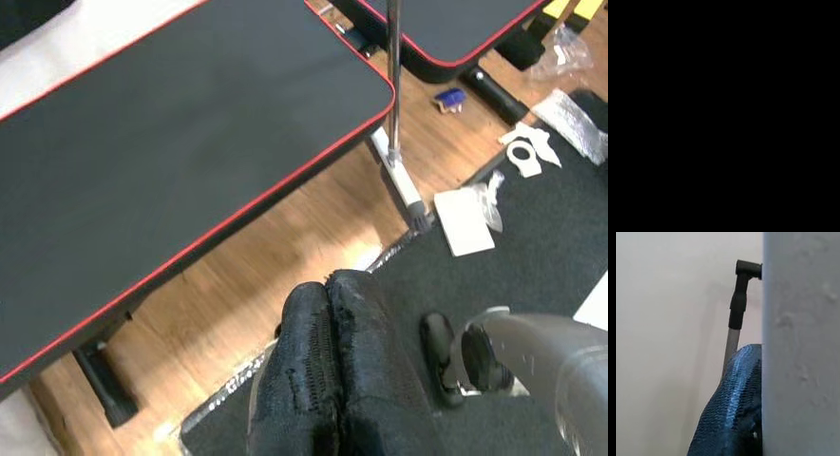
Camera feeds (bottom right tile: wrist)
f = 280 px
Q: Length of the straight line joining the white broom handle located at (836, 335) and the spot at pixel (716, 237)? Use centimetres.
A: 43.4
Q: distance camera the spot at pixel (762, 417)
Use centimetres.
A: 6.2
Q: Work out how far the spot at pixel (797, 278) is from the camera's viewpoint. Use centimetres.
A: 5.3
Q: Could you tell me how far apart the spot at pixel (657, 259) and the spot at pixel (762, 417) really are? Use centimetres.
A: 42.8
